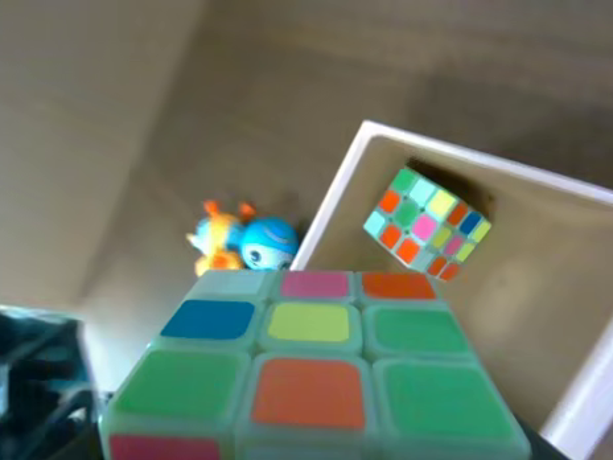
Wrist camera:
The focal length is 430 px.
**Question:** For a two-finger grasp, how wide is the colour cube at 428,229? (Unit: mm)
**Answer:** 75

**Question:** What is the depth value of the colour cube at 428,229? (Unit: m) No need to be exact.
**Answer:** 0.29

